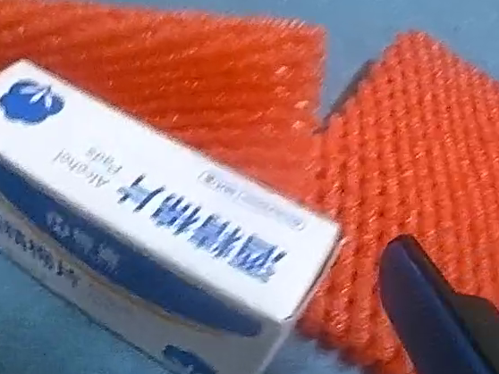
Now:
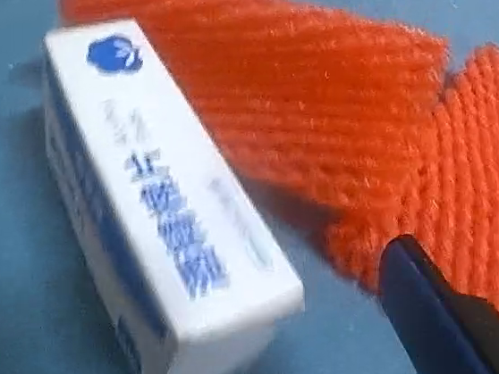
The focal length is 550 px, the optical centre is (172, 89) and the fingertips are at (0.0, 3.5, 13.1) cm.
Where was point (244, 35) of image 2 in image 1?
[99, 51]
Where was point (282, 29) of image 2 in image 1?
[138, 42]
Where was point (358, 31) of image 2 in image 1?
[220, 34]
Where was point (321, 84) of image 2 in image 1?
[188, 92]
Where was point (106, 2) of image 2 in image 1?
out of view
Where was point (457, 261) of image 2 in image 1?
[359, 271]
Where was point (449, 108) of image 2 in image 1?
[359, 102]
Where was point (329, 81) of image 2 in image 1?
[196, 89]
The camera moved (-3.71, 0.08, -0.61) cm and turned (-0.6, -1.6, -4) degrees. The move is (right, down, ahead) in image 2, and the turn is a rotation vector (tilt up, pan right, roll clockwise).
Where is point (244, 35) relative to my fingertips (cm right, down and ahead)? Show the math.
In image 1: (99, 51)
Lens distortion: small
With the camera's turn undone = (99, 51) rotated by (0.6, 1.6, 4) degrees = (118, 41)
Disparity in x = 118 - 244 = -126 px
Pixels from centre = 118 - 172 = -54 px
Depth = (focal length * move right - pixels from centre * move ahead) / disparity = (550 * (-3.71) - (-54) * (-0.61)) / (-126) = (-2040.5 - 32.94) / (-126) = -2073.44 / (-126) = 16.5 cm
Right of the camera = (x - centre x) * depth / focal length = (244 - 172) * 16.5 / 550 = 2.2 cm
Down from the camera = (y - centre y) * depth / focal length = (35 - 89) * 16.5 / 550 = -1.6 cm
From the fingertips = (right, down, depth) - fingertips = (2.2, -1.6, 16.5) - (0.0, 3.5, 13.1) = (2.2, -5.1, 3.4) cm
Between the fingers? no
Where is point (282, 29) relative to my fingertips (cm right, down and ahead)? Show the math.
In image 1: (138, 42)
Lens distortion: small
With the camera's turn undone = (138, 42) rotated by (0.6, 1.6, 4) degrees = (157, 35)
Disparity in x = 157 - 282 = -125 px
Pixels from centre = 157 - 172 = -15 px
Depth = (focal length * move right - pixels from centre * move ahead) / disparity = (550 * (-3.71) - (-15) * (-0.61)) / (-125) = (-2040.5 - 9.15) / (-125) = -2049.65 / (-125) = 16.4 cm
Right of the camera = (x - centre x) * depth / focal length = (282 - 172) * 16.4 / 550 = 3.3 cm
Down from the camera = (y - centre y) * depth / focal length = (29 - 89) * 16.4 / 550 = -1.8 cm
From the fingertips = (right, down, depth) - fingertips = (3.3, -1.8, 16.4) - (0.0, 3.5, 13.1) = (3.3, -5.3, 3.3) cm
Between the fingers? no
